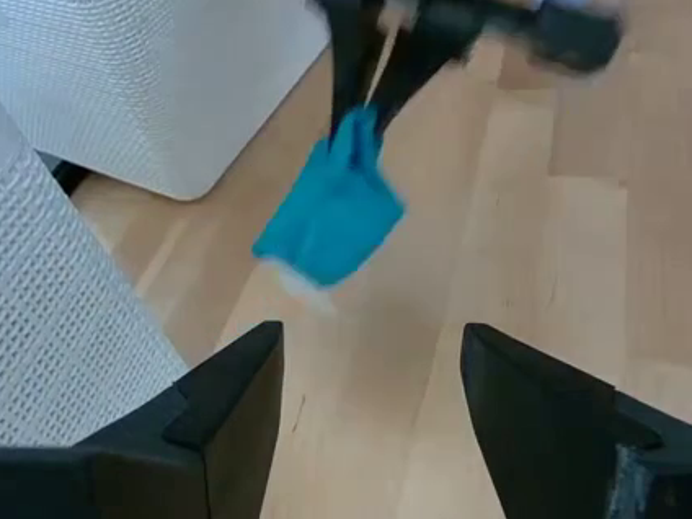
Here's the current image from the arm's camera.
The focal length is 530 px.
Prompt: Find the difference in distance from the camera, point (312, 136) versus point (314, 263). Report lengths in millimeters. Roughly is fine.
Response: I'd say 231 millimeters.

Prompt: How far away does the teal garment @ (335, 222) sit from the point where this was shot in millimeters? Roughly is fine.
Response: 219 millimeters.

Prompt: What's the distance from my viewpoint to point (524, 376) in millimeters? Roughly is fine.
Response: Somewhere near 79 millimeters.

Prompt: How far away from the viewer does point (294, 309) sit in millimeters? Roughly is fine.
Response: It's 342 millimeters away.

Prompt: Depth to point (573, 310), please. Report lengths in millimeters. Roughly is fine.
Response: Estimated at 298 millimeters.

